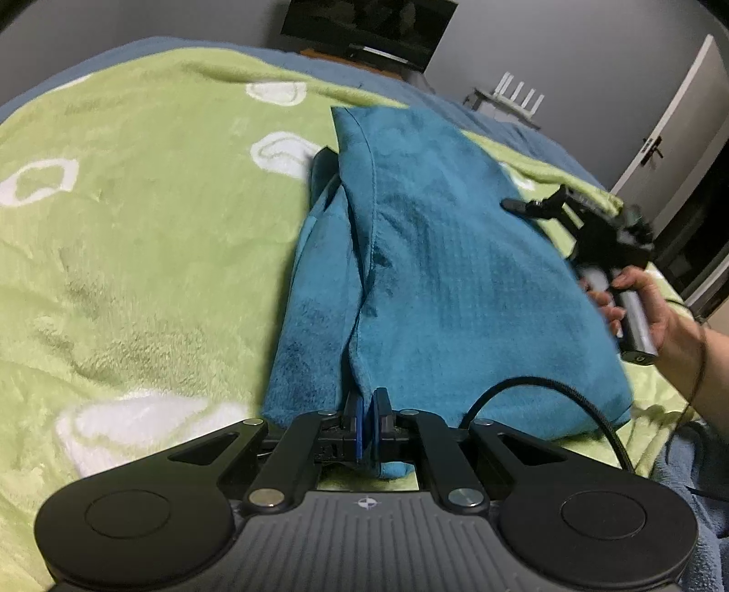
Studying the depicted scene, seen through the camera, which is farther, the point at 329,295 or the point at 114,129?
the point at 114,129

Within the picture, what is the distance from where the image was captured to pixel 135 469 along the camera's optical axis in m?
0.06

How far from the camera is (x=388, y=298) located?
19.6cm

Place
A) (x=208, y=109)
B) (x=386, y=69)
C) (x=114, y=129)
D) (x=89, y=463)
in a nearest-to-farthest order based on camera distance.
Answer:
(x=89, y=463)
(x=114, y=129)
(x=208, y=109)
(x=386, y=69)

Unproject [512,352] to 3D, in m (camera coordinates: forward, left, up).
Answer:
(0.207, -0.098, -0.021)

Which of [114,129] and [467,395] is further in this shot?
[114,129]

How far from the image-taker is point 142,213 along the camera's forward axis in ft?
0.76

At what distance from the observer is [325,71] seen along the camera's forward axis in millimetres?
674

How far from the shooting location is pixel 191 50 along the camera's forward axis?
429 millimetres

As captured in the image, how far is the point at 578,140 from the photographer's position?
154.9cm

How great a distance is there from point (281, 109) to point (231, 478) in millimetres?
539

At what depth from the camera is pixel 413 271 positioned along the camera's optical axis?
0.708 ft

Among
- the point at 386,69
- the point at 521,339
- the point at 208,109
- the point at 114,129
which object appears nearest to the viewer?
the point at 521,339

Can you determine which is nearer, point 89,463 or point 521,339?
point 89,463

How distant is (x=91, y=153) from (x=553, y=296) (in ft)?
1.50

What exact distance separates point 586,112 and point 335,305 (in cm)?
218.9

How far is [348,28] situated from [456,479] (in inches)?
71.87

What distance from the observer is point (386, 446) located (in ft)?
0.33

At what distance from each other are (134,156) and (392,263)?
0.29 meters

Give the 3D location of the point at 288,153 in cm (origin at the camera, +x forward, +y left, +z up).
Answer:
(37.7, 9.0, 20.5)

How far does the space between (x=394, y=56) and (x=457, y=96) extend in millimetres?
427

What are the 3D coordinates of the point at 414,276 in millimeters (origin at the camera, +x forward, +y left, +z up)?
(215, -34, 28)

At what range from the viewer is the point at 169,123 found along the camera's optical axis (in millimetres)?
322
